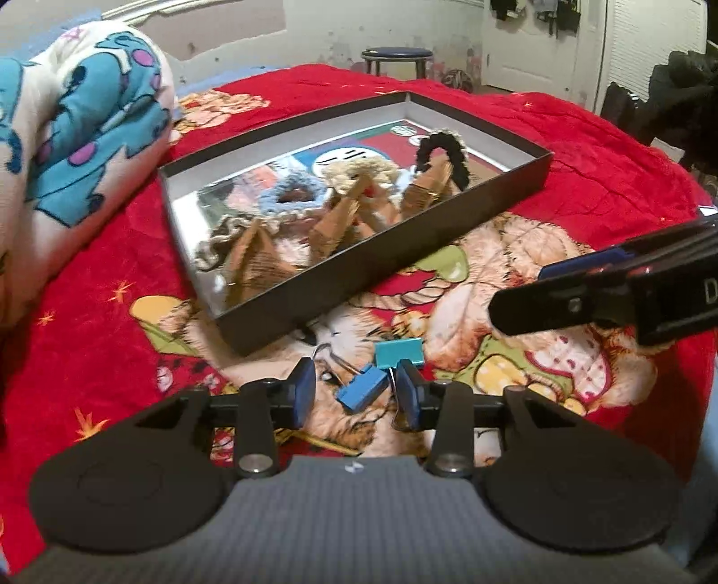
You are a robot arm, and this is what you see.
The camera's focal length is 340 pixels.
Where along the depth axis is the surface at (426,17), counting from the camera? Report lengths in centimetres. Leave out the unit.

159.4

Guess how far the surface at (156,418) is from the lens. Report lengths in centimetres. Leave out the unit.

7.4

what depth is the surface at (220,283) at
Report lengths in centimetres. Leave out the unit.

21.0

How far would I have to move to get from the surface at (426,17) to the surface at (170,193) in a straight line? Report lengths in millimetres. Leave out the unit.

2178

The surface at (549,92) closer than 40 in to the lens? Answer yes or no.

no

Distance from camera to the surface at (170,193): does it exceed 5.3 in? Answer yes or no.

yes

